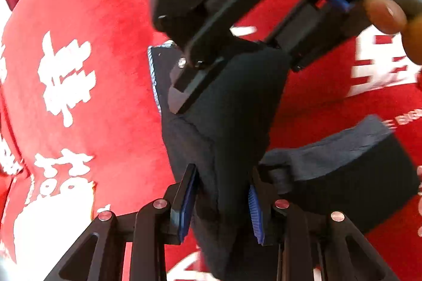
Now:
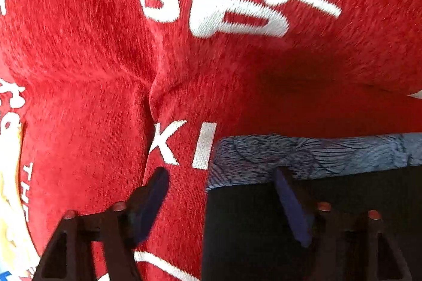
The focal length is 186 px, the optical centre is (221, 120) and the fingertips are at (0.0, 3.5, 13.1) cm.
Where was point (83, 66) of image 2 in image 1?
[150, 139]
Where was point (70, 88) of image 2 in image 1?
[137, 155]
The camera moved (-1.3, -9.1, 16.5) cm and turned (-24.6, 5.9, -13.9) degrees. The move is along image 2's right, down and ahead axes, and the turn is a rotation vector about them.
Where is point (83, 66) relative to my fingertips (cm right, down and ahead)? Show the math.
Same point in image 1: (150, 139)
Lens distortion: too large to triangulate
Estimated depth ~ 17.8 cm
Right of the camera ~ -17.2 cm
Down from the camera ~ -6.7 cm
From the fingertips = (right, down, depth) - fingertips = (-17.2, -6.7, 17.8) - (0.0, 3.5, 13.1) = (-17.2, -10.2, 4.7) cm
Would the fingertips close on that exact spot? no
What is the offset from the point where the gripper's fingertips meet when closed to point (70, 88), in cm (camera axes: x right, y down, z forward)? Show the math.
Same point in image 1: (137, 155)
Lens distortion: too large to triangulate
Estimated depth ~ 21.4 cm
Right of the camera ~ -23.4 cm
Down from the camera ~ -5.0 cm
From the fingertips = (right, down, depth) - fingertips = (-23.4, -5.0, 21.4) - (0.0, 3.5, 13.1) = (-23.4, -8.5, 8.3) cm
Would the fingertips close on that exact spot? no
